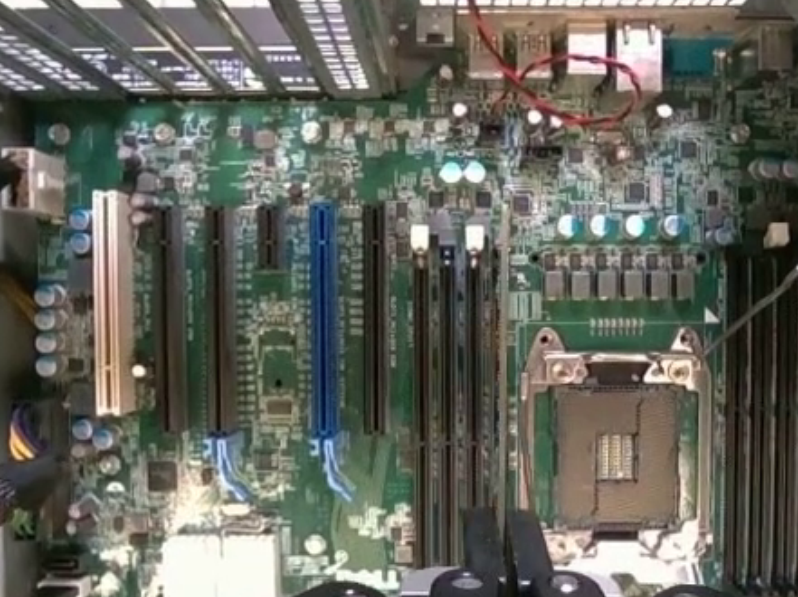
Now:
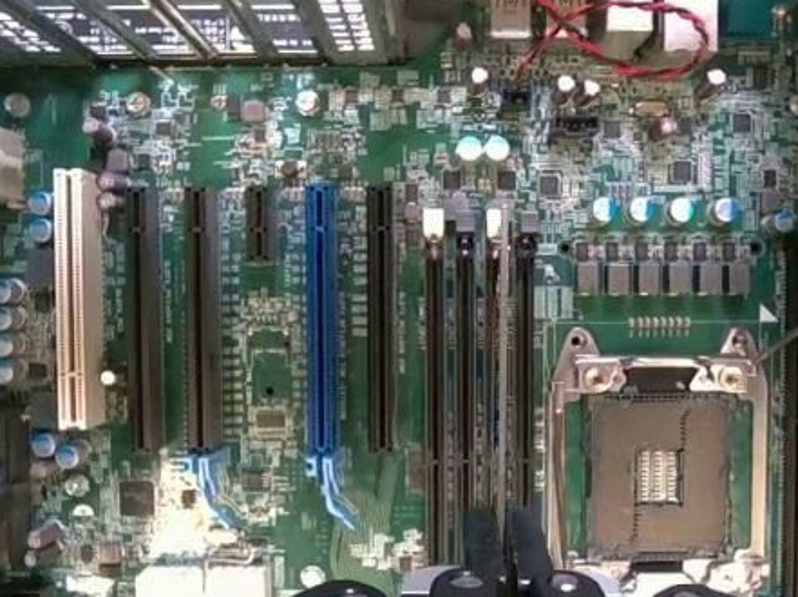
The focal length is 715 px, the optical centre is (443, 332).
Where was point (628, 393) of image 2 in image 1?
[589, 384]
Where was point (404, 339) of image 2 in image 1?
[395, 337]
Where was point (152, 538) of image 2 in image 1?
[176, 510]
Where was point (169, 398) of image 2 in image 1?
[190, 389]
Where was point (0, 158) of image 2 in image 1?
[47, 181]
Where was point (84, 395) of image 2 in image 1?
[118, 385]
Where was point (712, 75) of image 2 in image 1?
[660, 109]
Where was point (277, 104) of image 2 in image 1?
[285, 133]
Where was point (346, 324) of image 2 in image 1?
[345, 325]
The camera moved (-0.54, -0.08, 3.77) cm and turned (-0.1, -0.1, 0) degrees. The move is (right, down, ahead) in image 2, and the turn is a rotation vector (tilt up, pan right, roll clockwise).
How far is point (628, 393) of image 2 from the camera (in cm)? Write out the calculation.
In image 1: (589, 384)
Lens distortion: small
With the camera's turn undone = (589, 384) rotated by (0.1, 0.1, 0) degrees = (590, 383)
Shift in x = 590 - 628 = -38 px
Pixels from centre = 590 - 443 = 147 px
Depth = (focal length · move right - pixels from centre · move ahead) / shift = (715 · (-0.54) - 147 · 3.77) / (-38) = (-386.1 - 554.19) / (-38) = -940.29 / (-38) = 24.7 cm
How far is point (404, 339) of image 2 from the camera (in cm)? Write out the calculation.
In image 1: (395, 337)
Lens distortion: small
With the camera's turn undone = (395, 337) rotated by (0.1, 0.1, 0) degrees = (396, 336)
Shift in x = 396 - 404 = -8 px, too small to triangulate
Depth by eye ≈ 24.8 cm
